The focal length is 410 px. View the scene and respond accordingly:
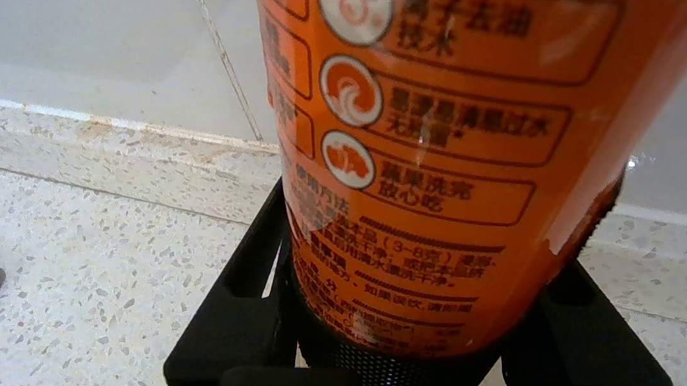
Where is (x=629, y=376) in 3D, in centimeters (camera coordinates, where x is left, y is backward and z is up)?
(-4.3, -6.0, -2.7)

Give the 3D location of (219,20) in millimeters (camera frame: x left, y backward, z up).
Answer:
(41, -139, 58)

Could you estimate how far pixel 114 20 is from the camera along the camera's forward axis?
155 millimetres

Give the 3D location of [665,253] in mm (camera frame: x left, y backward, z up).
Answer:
(-112, -140, -21)

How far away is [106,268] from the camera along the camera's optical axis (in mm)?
205

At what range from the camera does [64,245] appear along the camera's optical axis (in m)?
0.217

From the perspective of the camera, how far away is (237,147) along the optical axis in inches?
7.29

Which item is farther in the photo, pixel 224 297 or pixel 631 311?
pixel 631 311

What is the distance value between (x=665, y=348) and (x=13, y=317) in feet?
0.902

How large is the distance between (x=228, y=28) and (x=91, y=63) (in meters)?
0.077

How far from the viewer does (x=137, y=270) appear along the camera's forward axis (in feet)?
0.661

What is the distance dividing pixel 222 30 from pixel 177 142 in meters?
0.069

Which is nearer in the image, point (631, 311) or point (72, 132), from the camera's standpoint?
point (631, 311)

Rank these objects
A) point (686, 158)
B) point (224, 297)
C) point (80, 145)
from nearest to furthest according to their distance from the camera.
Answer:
point (224, 297), point (686, 158), point (80, 145)

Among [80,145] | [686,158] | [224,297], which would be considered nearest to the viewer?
[224,297]

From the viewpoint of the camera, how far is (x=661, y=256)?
0.140 metres

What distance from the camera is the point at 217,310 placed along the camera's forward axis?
0.231 feet

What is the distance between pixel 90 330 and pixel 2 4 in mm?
139

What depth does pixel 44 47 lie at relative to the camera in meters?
0.179

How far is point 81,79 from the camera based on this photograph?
189mm

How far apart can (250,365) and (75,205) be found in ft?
0.718

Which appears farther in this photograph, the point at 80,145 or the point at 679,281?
the point at 80,145
